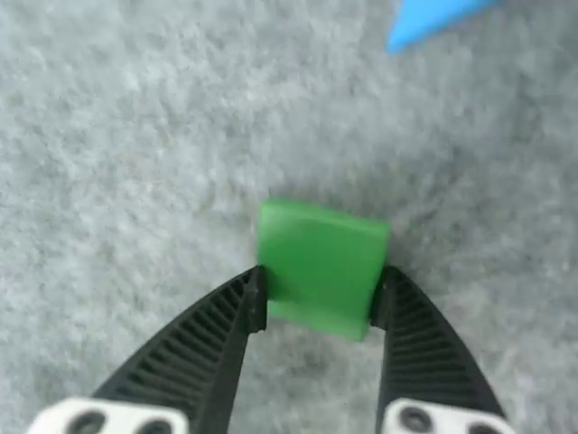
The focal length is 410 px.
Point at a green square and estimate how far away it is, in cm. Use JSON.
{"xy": [321, 252], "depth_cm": 11.0}
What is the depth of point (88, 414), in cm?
7.1
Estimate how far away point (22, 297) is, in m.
0.143
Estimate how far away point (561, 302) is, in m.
0.108
